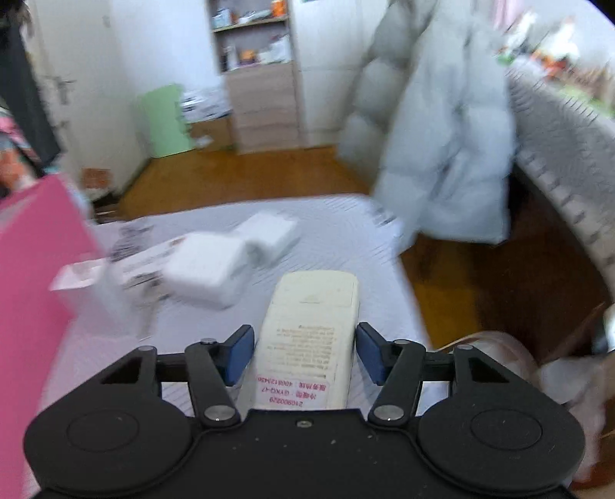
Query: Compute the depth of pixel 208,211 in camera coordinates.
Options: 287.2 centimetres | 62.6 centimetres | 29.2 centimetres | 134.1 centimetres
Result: 29.2 centimetres
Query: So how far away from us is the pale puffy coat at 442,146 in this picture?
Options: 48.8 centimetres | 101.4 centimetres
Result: 48.8 centimetres
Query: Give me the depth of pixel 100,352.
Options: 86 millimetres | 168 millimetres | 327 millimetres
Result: 168 millimetres
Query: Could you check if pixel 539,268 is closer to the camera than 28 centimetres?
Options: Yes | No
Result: No
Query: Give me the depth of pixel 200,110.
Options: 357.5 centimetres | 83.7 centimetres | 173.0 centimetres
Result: 173.0 centimetres
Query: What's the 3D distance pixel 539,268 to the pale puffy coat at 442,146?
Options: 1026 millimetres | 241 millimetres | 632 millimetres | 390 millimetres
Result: 390 millimetres
